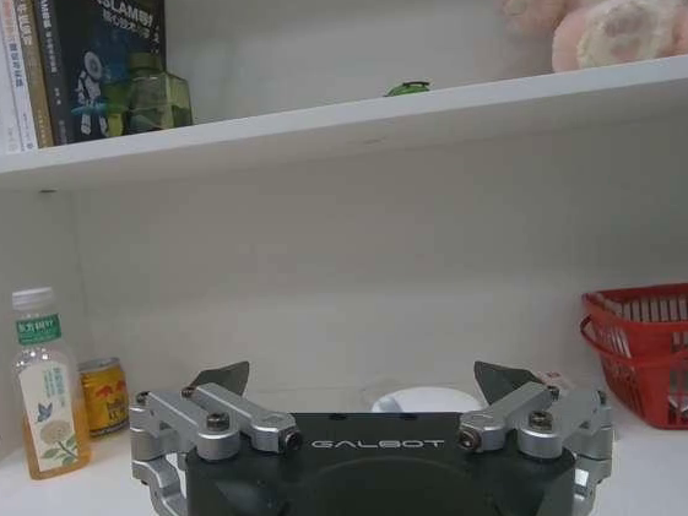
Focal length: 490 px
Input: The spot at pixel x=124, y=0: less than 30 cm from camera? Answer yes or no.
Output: no
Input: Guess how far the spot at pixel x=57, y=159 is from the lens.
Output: 46.5 cm
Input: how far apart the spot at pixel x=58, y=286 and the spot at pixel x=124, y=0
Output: 40.0 cm
